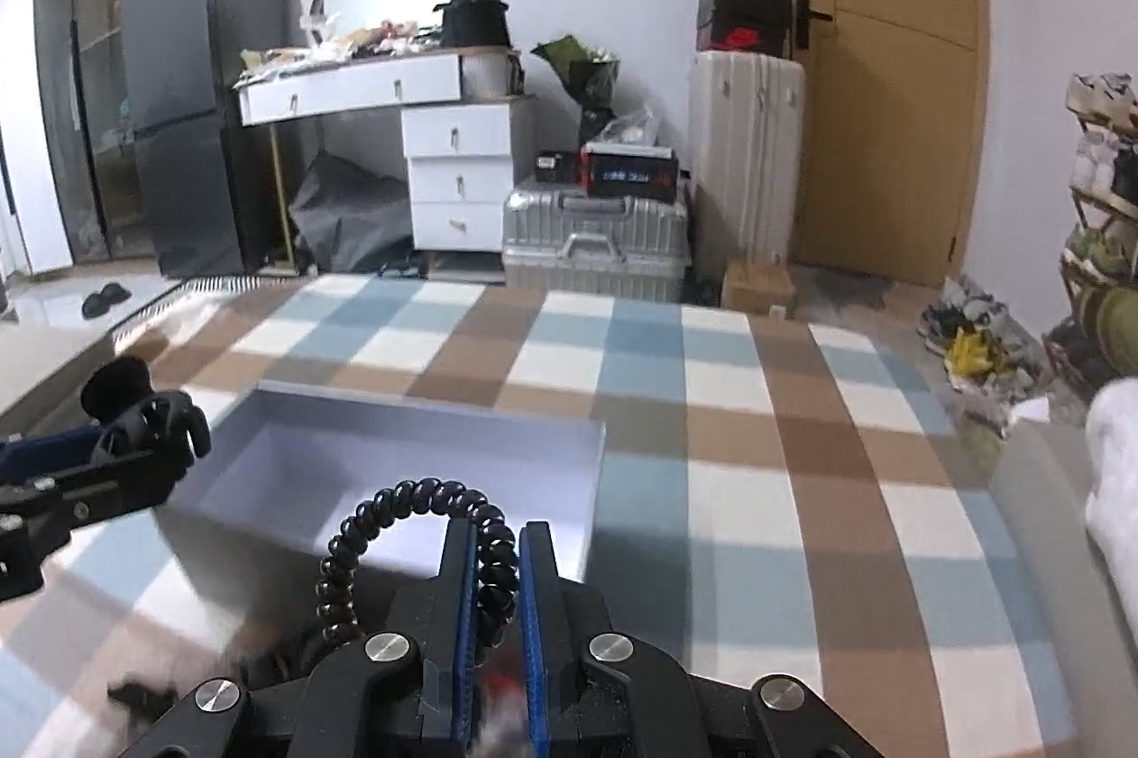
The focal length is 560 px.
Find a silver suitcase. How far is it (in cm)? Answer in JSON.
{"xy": [626, 246], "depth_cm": 133.3}
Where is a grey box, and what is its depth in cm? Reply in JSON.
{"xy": [290, 506], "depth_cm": 28.2}
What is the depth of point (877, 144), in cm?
154.0
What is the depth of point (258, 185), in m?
1.838
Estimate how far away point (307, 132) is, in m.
2.034
